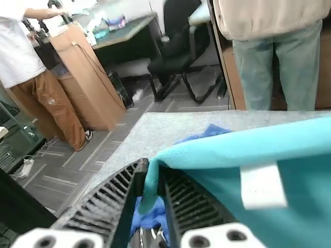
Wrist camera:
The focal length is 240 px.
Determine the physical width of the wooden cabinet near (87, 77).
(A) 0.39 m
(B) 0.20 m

A

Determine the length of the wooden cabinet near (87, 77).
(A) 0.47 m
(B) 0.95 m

B

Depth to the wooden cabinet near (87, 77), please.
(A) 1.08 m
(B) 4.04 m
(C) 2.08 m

C

